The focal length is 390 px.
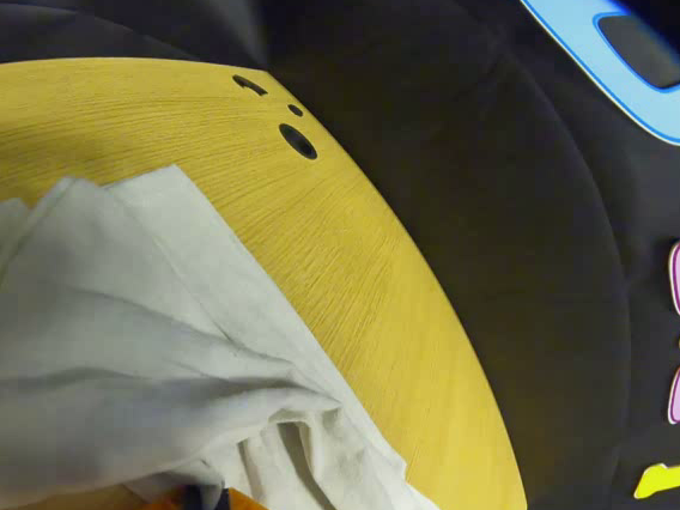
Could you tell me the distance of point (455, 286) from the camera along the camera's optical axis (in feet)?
1.762

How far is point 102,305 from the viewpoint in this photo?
11.3 cm

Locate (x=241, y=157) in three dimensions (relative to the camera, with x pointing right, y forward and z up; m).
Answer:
(-0.068, 0.273, 0.084)

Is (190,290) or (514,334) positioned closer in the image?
(190,290)

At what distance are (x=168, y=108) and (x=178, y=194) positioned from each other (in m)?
0.102

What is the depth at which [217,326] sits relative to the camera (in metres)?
0.159

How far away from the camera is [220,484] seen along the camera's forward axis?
113 millimetres

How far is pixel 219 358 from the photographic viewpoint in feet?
0.463

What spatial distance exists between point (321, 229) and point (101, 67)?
21.7 centimetres

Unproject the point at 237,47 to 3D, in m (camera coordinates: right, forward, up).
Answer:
(-0.108, 0.460, 0.341)

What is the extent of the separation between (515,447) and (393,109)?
2.120 feet

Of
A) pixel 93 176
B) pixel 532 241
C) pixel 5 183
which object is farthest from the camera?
pixel 532 241

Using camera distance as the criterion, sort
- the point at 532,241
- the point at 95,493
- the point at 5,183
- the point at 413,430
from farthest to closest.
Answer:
the point at 532,241, the point at 413,430, the point at 5,183, the point at 95,493

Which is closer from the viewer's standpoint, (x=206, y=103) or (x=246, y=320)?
(x=246, y=320)

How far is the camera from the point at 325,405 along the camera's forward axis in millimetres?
173

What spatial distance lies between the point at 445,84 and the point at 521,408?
0.545 metres

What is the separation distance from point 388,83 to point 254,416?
43.3 centimetres

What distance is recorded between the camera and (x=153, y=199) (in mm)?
171

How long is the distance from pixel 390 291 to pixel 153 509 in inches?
11.72

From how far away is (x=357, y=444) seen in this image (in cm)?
18.2

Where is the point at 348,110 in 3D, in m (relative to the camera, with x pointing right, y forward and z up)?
(0.026, 0.481, 0.216)

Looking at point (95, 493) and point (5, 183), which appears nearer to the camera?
point (95, 493)

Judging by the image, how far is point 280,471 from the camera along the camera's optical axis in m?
0.144
